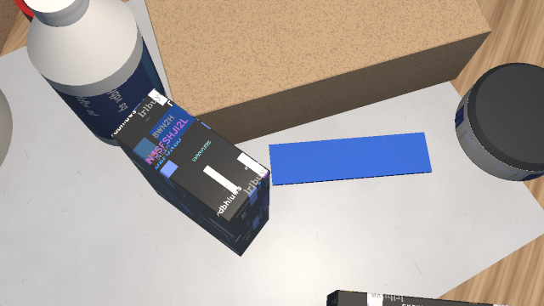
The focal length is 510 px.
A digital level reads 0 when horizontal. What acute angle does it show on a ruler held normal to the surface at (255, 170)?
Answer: 90 degrees
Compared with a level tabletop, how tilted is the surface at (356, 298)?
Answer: 0 degrees
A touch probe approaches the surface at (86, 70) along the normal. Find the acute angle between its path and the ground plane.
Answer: 33 degrees
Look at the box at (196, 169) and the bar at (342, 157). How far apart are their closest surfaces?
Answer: 2.2 cm
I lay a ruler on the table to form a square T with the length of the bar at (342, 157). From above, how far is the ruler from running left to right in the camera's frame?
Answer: 83 degrees
